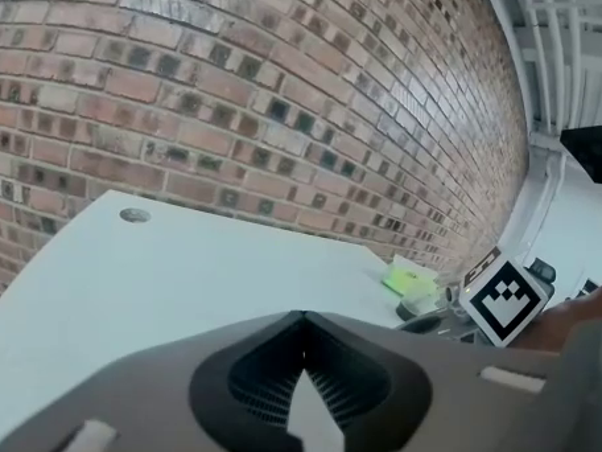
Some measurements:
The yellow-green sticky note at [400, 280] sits 46.7 cm from the camera.
